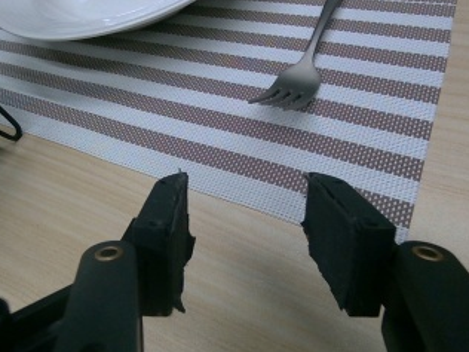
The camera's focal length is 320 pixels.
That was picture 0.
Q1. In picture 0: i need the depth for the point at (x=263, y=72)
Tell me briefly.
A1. About 0.19m from the camera.

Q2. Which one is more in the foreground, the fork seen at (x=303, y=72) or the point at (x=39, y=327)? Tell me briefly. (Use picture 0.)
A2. The closer one is the point at (x=39, y=327).

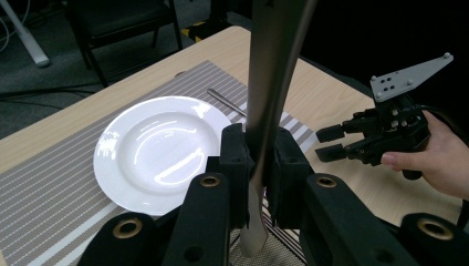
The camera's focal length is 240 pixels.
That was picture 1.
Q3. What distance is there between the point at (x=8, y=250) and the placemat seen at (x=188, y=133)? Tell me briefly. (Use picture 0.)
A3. approx 0.11m

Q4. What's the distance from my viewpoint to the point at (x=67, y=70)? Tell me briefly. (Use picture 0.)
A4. Maybe 0.22m.

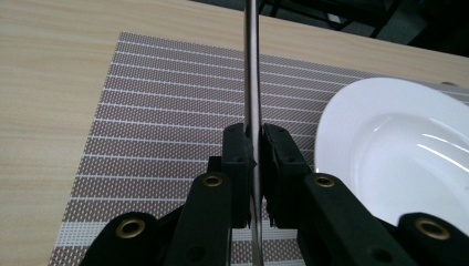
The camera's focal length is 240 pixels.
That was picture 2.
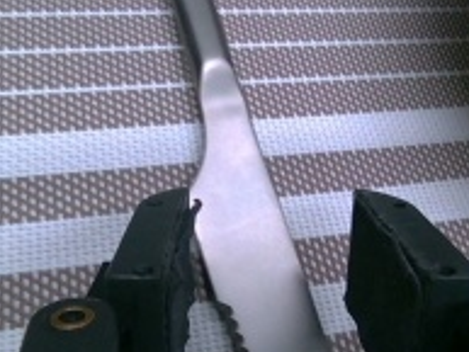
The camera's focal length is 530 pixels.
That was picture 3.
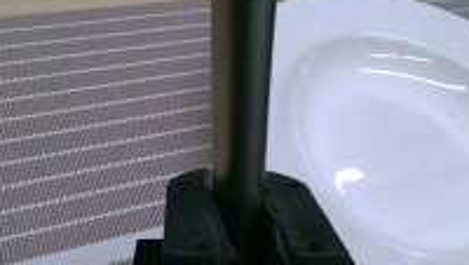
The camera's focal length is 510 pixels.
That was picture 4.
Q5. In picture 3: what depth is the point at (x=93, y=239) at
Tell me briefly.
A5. Somewhere near 0.11m.

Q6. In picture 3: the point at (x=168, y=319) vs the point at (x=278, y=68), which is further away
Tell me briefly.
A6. The point at (x=278, y=68) is further.

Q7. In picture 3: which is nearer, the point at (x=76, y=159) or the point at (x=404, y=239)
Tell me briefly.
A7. Looks like the point at (x=404, y=239).

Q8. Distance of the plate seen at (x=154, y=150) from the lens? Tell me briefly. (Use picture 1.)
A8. Roughly 0.39m from the viewpoint.

